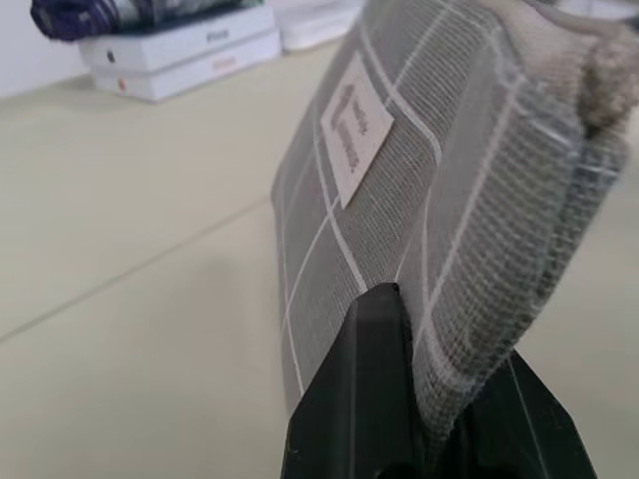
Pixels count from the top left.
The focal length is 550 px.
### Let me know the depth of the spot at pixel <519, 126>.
6.1 cm

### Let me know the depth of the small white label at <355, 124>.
15.4 cm

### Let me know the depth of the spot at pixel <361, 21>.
17.9 cm

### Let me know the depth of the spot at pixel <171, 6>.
52.5 cm

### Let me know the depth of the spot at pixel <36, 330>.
24.6 cm

